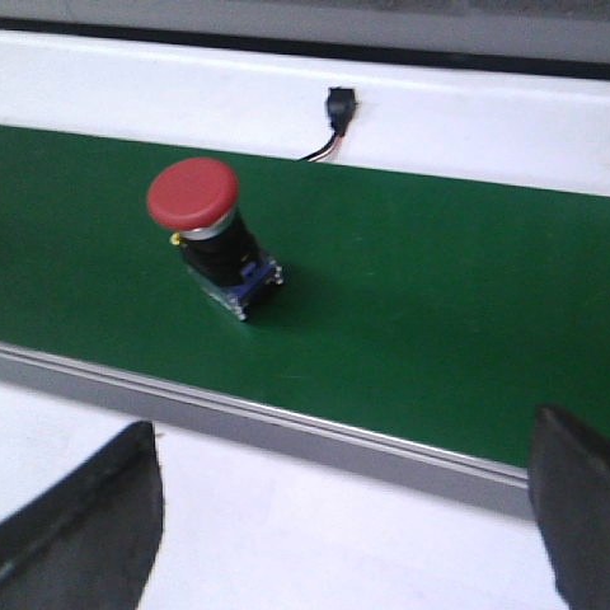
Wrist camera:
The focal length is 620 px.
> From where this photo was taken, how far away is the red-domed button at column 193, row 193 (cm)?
23.7
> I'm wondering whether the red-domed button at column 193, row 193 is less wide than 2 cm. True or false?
False
